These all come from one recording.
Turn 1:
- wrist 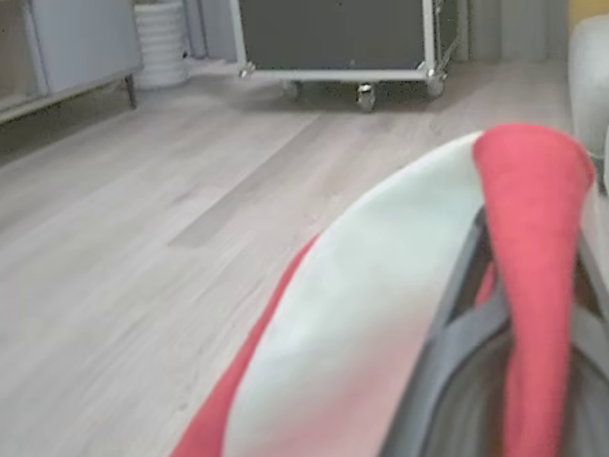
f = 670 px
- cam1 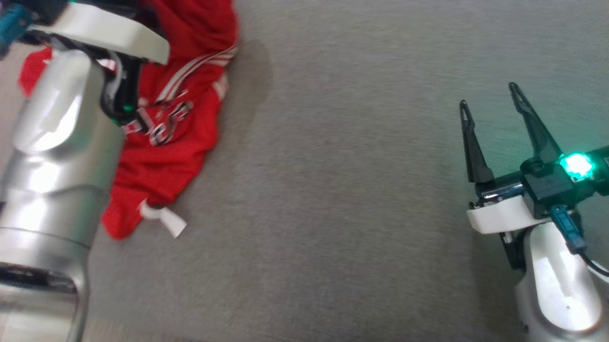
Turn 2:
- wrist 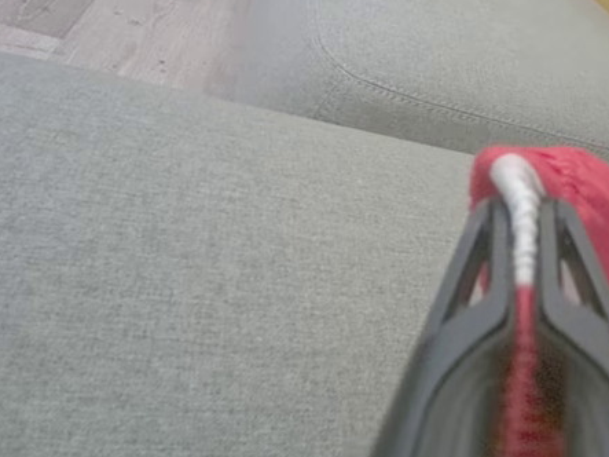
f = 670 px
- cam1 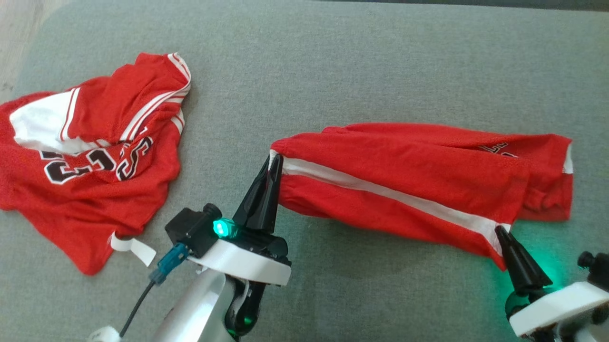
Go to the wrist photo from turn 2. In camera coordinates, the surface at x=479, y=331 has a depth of 0.08 metres.
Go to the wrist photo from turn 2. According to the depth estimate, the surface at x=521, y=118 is 0.57 metres from the camera.
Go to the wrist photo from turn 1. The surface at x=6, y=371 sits 1.26 metres from the camera.
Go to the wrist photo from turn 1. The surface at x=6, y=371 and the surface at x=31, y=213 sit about 0.73 metres from each other.
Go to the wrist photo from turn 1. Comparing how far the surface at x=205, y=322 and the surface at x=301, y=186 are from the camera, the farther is the surface at x=301, y=186.
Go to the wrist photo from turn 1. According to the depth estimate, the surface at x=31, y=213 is 1.91 metres from the camera.
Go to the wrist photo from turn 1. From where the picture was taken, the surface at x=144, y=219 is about 1.79 metres away.
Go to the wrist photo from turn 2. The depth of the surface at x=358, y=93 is 0.55 metres.
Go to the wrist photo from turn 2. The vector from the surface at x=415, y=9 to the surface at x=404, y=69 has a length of 0.12 metres.
